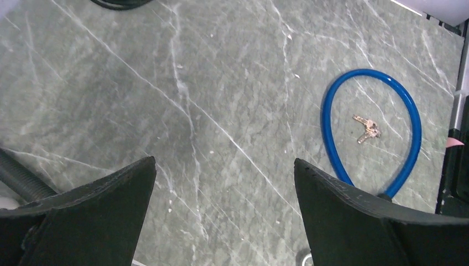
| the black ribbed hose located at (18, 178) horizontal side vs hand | Left. |
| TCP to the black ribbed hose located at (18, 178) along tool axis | 2.0 inches. |
